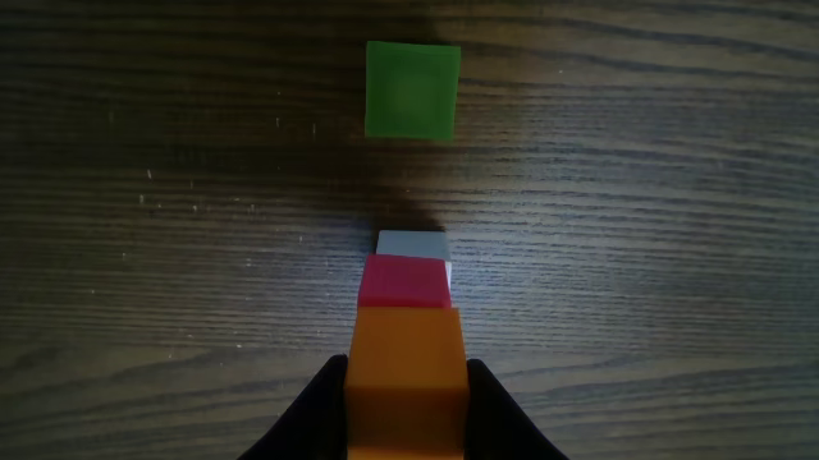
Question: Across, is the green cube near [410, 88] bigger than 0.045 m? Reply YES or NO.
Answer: NO

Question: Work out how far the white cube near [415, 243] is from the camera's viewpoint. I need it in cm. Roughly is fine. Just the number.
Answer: 15

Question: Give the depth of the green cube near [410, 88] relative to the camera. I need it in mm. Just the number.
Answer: 116

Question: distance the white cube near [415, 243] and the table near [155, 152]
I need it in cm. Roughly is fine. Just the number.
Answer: 10

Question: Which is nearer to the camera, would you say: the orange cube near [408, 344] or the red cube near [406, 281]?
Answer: orange cube

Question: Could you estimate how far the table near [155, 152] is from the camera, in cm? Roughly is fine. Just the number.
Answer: 15

